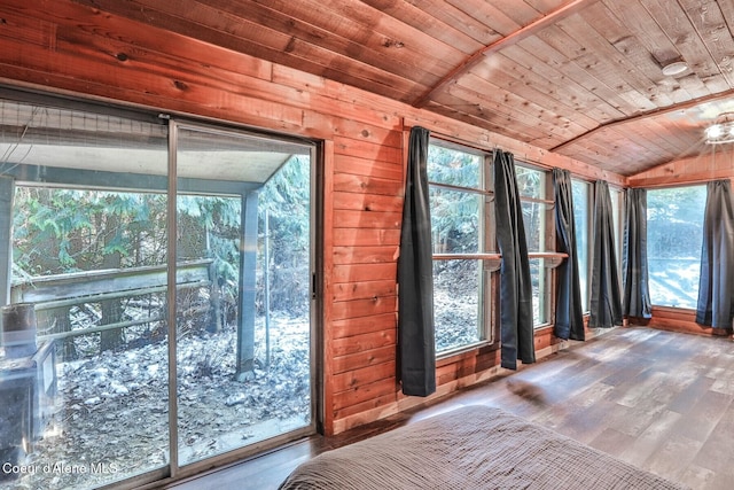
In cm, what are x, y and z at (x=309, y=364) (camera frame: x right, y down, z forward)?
(-38, 79, 233)

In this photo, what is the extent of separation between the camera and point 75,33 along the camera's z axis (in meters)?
1.53

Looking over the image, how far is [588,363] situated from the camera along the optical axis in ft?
12.3

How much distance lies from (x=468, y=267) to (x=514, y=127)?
4.53ft

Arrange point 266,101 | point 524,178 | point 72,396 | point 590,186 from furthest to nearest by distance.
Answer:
point 590,186
point 524,178
point 266,101
point 72,396

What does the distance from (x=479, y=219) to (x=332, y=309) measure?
1860 mm

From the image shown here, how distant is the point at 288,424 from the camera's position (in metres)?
2.28

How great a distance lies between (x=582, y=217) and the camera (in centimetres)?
478

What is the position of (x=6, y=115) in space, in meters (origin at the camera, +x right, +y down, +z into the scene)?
(-1.52, -0.55, 1.49)

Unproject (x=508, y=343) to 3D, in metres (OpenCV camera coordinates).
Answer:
(1.29, 0.90, 3.21)

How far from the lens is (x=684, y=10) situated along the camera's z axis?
6.51 feet

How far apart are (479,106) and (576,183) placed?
264 centimetres

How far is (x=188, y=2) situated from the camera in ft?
5.26

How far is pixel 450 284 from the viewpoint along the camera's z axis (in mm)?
3162

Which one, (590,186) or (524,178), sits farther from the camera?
(590,186)

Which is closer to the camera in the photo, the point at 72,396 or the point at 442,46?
the point at 72,396

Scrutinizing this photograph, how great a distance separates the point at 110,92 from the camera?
1612 millimetres

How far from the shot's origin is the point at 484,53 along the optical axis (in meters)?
2.20

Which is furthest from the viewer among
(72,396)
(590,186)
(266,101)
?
(590,186)

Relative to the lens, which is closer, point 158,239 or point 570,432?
point 158,239

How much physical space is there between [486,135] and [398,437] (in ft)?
9.20

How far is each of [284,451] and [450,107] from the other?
2685 mm

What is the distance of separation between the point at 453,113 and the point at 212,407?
106 inches
